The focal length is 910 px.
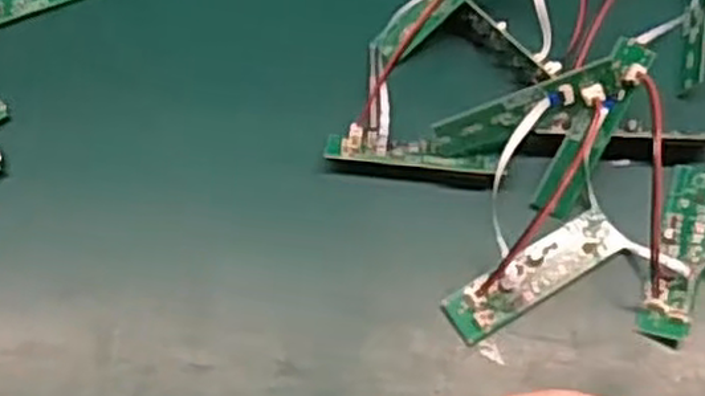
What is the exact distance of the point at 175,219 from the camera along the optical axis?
0.434 m

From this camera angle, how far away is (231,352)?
15.71 inches

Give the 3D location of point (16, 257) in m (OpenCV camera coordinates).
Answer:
(-0.155, 0.028, 0.419)

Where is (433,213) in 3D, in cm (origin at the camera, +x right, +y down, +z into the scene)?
(3.8, 0.7, 43.0)

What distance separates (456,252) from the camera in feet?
1.374

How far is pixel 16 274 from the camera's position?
1.362 ft

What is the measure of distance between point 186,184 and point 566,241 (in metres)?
0.182

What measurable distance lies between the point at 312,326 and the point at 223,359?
4.1cm

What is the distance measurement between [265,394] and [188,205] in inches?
4.12

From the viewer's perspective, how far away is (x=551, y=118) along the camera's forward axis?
1.382 feet

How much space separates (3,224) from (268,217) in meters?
0.124

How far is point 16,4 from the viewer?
1.551ft

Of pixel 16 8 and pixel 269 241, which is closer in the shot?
pixel 269 241

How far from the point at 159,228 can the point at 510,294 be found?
166 mm

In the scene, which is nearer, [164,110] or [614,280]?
[614,280]

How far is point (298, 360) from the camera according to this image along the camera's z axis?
15.47 inches

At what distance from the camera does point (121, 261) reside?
42.4 cm

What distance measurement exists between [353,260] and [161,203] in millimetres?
99

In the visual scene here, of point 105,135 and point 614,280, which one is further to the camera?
point 105,135

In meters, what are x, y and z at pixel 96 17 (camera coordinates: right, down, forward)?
(-0.135, -0.095, 0.477)

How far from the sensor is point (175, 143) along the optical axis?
45.4 cm
